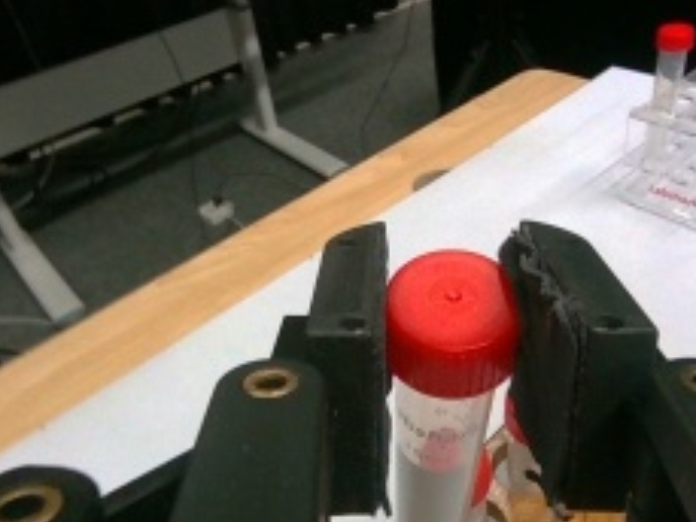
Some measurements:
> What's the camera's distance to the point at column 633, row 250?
433 millimetres
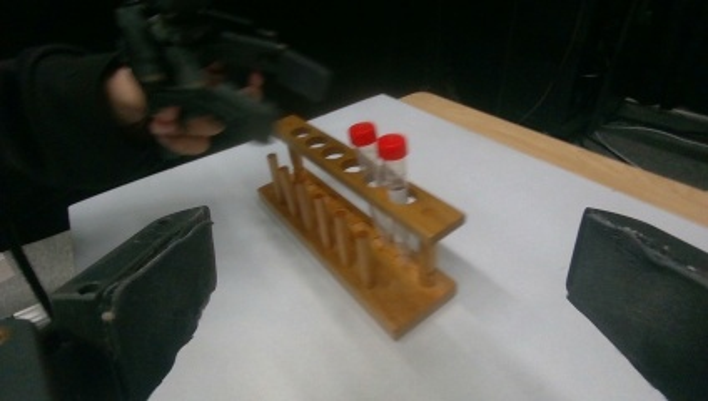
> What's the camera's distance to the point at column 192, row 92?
203 millimetres
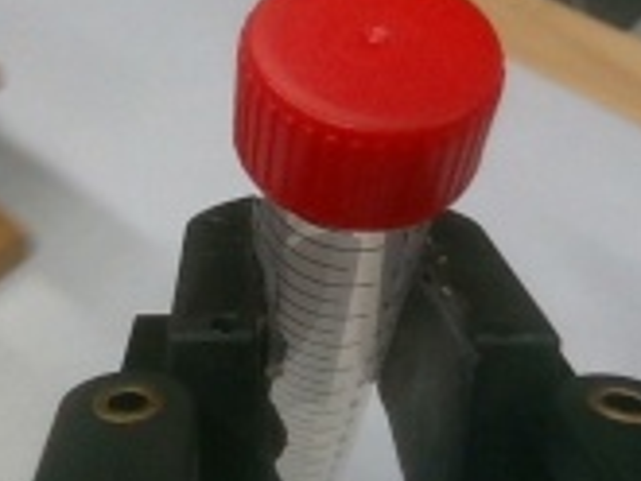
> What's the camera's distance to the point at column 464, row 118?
61 millimetres
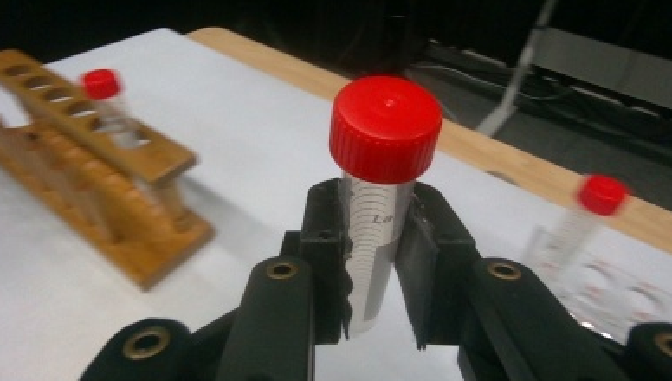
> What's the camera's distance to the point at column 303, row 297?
62 millimetres
